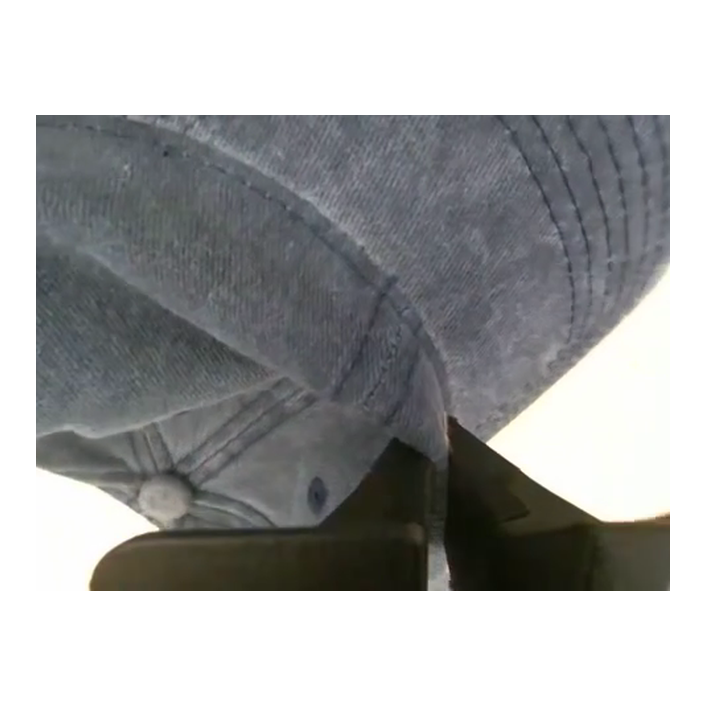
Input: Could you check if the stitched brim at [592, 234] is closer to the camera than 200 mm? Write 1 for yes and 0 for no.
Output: 1
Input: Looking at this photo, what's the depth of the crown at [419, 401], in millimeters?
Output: 84 mm
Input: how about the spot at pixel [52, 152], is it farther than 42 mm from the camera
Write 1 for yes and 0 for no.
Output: 1
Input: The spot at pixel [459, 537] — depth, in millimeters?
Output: 77 mm
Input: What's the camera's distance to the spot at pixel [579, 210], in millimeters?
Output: 92 mm
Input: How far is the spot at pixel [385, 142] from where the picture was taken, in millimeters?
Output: 75 mm
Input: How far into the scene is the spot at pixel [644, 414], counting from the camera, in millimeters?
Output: 166 mm
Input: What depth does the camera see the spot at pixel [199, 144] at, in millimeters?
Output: 73 mm
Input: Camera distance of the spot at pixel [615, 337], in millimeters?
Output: 148 mm
